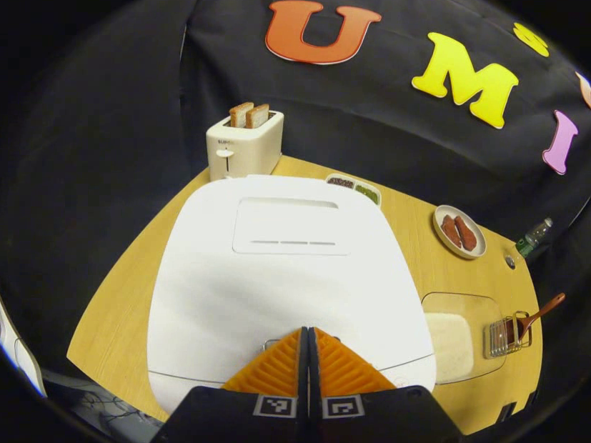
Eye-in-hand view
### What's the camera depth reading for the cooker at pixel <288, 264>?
6.9 in

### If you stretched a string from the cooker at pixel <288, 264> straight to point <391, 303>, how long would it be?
3.5 in

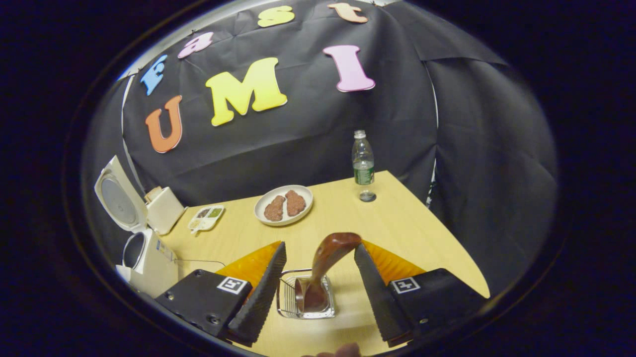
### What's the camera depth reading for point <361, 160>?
16.5 in

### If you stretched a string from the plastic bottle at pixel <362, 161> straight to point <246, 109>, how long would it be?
21.7 in

